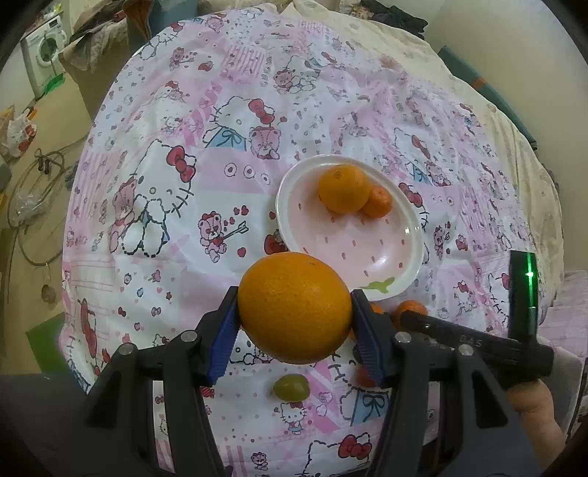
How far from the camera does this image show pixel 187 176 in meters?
0.22

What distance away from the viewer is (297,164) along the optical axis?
0.27m

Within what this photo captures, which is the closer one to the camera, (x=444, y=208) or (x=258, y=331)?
(x=258, y=331)

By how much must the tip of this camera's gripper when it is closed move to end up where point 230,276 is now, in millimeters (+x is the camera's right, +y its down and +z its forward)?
(-61, 4, 76)

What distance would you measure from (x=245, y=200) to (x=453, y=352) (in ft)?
0.74

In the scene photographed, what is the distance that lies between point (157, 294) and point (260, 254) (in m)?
0.11

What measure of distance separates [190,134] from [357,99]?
33.7cm

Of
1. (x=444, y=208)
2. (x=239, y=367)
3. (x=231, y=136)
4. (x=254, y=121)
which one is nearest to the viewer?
(x=239, y=367)

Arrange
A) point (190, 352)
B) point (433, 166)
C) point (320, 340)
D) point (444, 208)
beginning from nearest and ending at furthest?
1. point (190, 352)
2. point (320, 340)
3. point (444, 208)
4. point (433, 166)

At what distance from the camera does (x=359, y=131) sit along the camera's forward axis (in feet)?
1.16

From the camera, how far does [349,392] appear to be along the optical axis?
18.5 cm

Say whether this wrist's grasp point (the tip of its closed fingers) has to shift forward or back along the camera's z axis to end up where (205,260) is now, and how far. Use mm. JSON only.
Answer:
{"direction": "forward", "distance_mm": 71}

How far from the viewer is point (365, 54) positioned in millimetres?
561

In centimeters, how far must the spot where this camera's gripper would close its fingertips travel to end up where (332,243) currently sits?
14.0

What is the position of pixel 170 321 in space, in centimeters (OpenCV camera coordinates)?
(-10.8, 7.4, 16.4)

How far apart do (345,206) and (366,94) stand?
33.4 cm

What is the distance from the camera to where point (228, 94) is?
30.5 cm

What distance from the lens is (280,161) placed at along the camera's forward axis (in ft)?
0.92

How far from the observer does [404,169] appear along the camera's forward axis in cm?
34.3

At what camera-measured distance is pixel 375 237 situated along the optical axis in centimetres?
28.3

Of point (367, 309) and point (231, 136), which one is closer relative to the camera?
point (367, 309)

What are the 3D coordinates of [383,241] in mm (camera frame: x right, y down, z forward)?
(115, 8, 283)

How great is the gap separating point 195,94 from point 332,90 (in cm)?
26.7

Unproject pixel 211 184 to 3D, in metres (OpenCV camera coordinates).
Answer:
(-0.092, -0.057, 0.232)

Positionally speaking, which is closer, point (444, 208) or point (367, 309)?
point (367, 309)

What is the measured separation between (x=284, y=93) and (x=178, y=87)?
7.18 inches

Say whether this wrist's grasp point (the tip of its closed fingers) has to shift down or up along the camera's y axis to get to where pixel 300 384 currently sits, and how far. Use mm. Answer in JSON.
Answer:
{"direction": "down", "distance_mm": 94}
